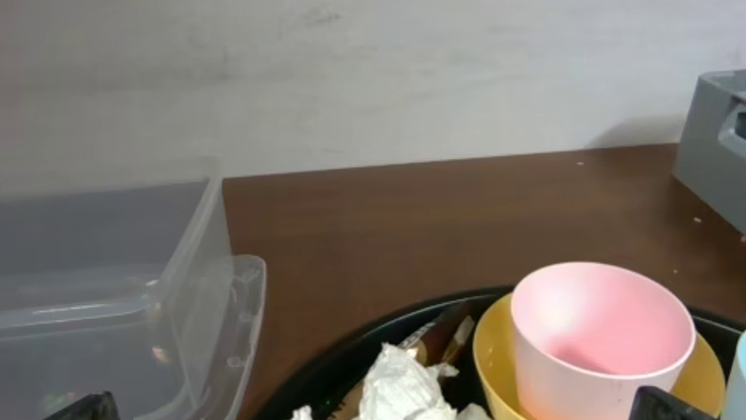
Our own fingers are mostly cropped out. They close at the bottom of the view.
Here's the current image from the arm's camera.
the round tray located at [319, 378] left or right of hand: left
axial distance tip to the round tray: 6.9 in
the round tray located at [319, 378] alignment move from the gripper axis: left by 1.4 in, then down by 5.8 in
